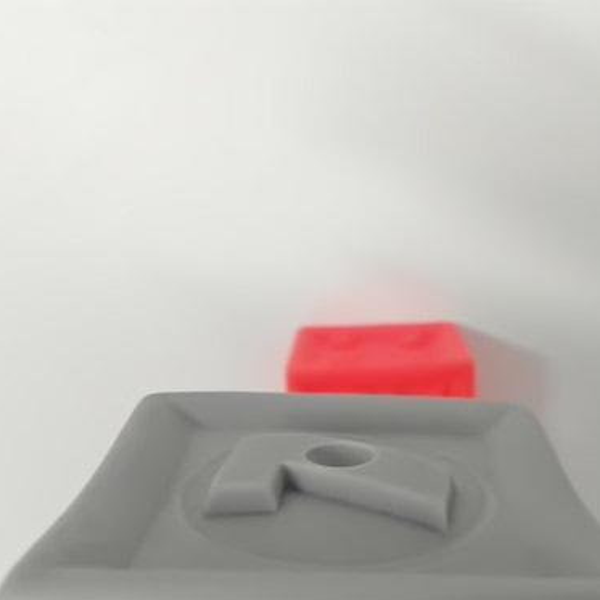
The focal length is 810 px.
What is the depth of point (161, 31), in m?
0.25
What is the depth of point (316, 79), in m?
0.26
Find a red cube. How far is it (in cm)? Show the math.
Location: (423, 361)
Endpoints: (290, 359), (472, 359)
Size in the image = 472 - 290 = 182 px
Actual size ≈ 5.3 cm
Distance = focal length · actual size / size in the image = 810 · 5.3 / 182 = 23.6 cm
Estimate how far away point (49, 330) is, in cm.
27.8
